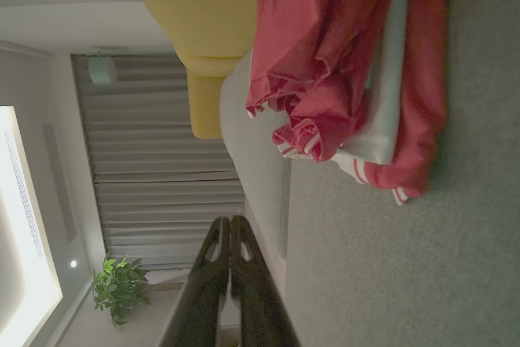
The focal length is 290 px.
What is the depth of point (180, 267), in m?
4.344
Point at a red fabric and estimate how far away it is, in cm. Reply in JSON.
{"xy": [321, 6], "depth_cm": 12.3}
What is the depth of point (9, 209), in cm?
245.0
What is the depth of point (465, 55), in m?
0.119
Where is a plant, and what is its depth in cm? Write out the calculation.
Pixel: (120, 281)
Opposite edges: (95, 291), (143, 288)
Apparent span = sqrt((143 - 95)**2 + (291 - 288)**2) = 48 px
Physical span ~ 56.2 cm
Distance = focal length * physical span / apparent span = 290 * 56.2 / 48 = 339.5 cm
